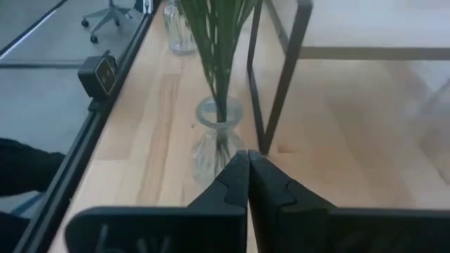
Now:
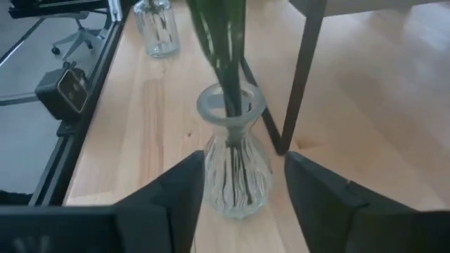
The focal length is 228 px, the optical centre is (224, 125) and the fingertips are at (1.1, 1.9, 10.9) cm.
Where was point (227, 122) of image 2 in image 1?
[215, 126]
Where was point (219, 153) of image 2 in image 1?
[208, 146]
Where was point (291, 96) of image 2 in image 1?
[272, 110]
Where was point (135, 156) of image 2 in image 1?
[147, 136]
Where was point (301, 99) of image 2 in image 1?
[279, 114]
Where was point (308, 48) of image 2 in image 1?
[286, 77]
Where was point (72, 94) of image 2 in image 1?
[104, 78]
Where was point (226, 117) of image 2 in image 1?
[215, 122]
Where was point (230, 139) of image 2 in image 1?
[219, 136]
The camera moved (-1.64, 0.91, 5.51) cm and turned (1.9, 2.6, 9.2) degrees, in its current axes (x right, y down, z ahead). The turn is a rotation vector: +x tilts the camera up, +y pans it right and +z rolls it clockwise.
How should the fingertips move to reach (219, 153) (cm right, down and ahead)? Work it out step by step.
In image 1: (208, 146)
Lens distortion: small
Corrected for the turn = (208, 146) rotated by (-1.9, -2.6, -9.2) degrees = (202, 157)
Parallax in x = 202 - 219 = -17 px
Pixels from centre = 202 - 224 = -22 px
Depth = (focal length · move right - pixels from centre · move ahead) / parallax = (228 · (-1.64) - (-22) · 5.51) / (-17) = (-373.92 - (-121.22)) / (-17) = -252.7 / (-17) = 14.9 cm
Right of the camera = (x - centre x) · depth / focal length = (219 - 224) · 14.9 / 228 = -0.3 cm
Down from the camera = (y - centre y) · depth / focal length = (153 - 125) · 14.9 / 228 = 1.8 cm
From the fingertips = (right, down, depth) - fingertips = (-0.3, 1.8, 14.9) - (1.1, 1.9, 10.9) = (-1.4, -0.1, 4.0) cm
Is that point where the fingertips would close? no
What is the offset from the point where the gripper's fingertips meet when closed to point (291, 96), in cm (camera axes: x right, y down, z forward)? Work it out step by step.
In image 1: (272, 110)
Lens distortion: small
Corrected for the turn = (272, 110) rotated by (-1.9, -2.6, -9.2) degrees = (259, 111)
Parallax in x = 259 - 291 = -32 px
Pixels from centre = 259 - 224 = 35 px
Depth = (focal length · move right - pixels from centre · move ahead) / parallax = (228 · (-1.64) - 35 · 5.51) / (-32) = (-373.92 - 192.85) / (-32) = -566.77 / (-32) = 17.7 cm
Right of the camera = (x - centre x) · depth / focal length = (291 - 224) · 17.7 / 228 = 5.2 cm
Down from the camera = (y - centre y) · depth / focal length = (96 - 125) · 17.7 / 228 = -2.3 cm
From the fingertips = (right, down, depth) - fingertips = (5.2, -2.3, 17.7) - (1.1, 1.9, 10.9) = (4.1, -4.2, 6.8) cm
Is that point where the fingertips would close? no
